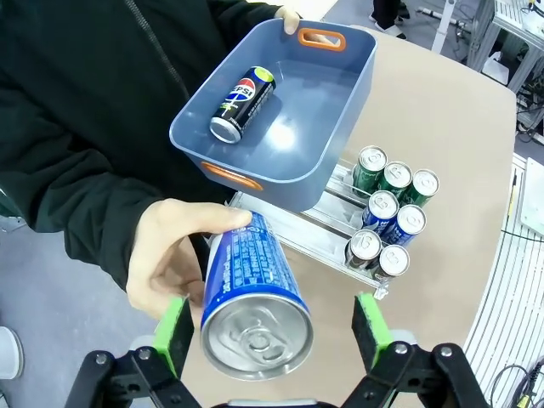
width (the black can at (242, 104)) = 4 centimeters
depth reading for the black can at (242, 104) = 40 centimeters
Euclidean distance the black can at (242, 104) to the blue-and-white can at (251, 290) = 32 centimeters
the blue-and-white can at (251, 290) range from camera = 14 centimeters
